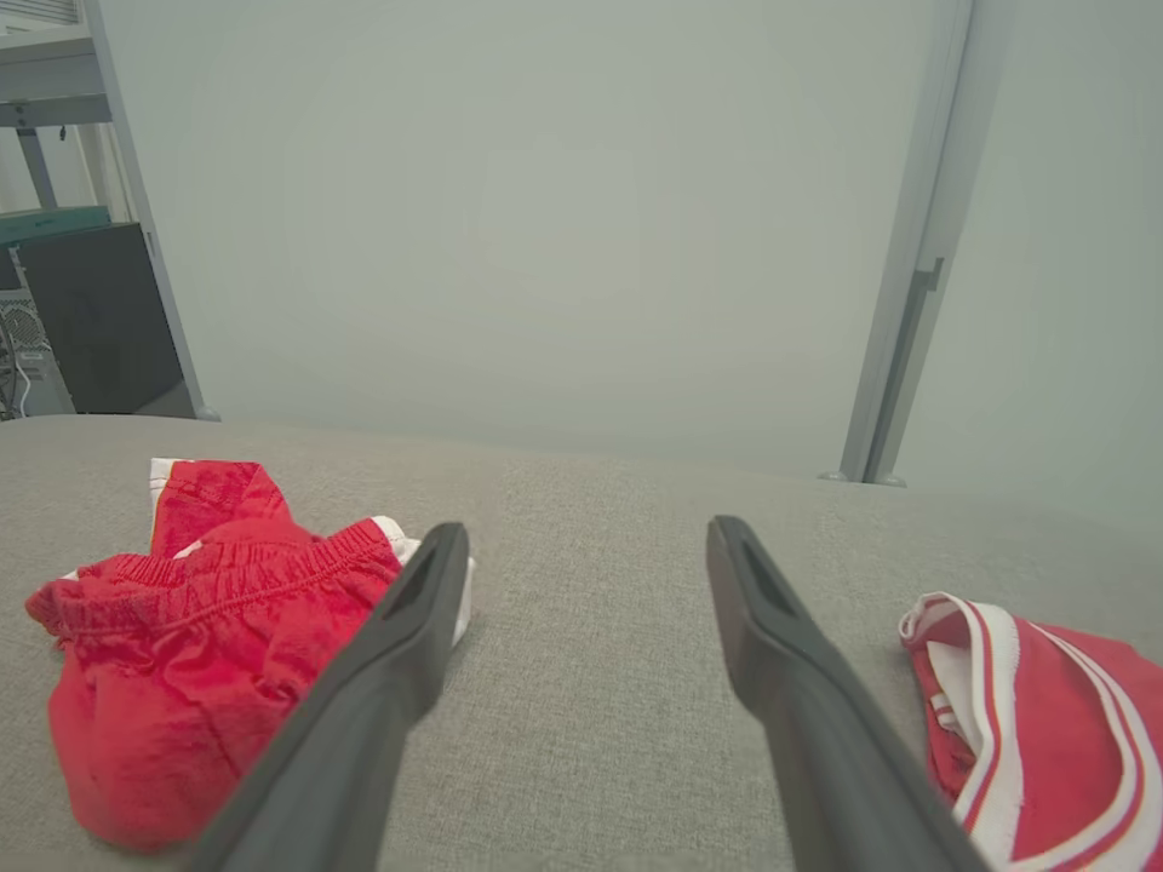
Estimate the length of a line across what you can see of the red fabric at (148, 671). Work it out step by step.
Actual size ≈ 14.9 cm
Edges: (65, 779), (282, 499)
Size in the image = sqrt((282 - 65)^2 + (779 - 499)^2) = 354 px
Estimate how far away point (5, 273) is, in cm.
128.8
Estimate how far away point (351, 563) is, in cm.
24.4
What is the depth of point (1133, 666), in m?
0.23
